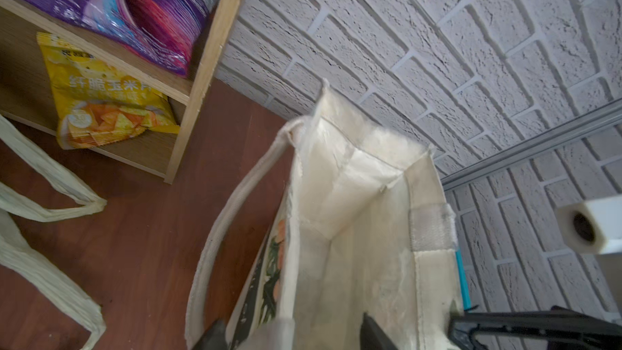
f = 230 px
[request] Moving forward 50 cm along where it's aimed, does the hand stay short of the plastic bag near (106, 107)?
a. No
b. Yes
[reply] a
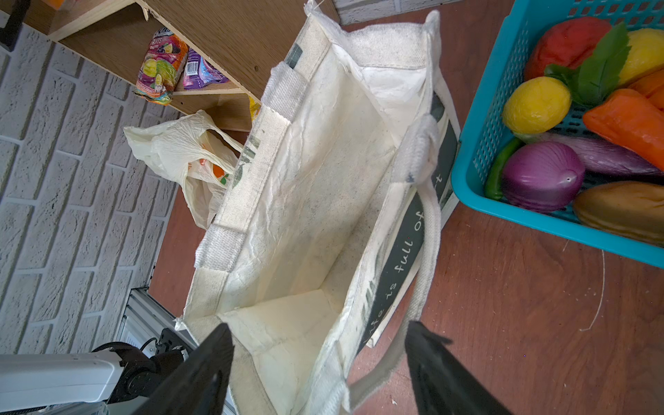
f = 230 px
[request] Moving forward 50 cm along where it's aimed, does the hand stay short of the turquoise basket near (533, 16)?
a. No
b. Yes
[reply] a
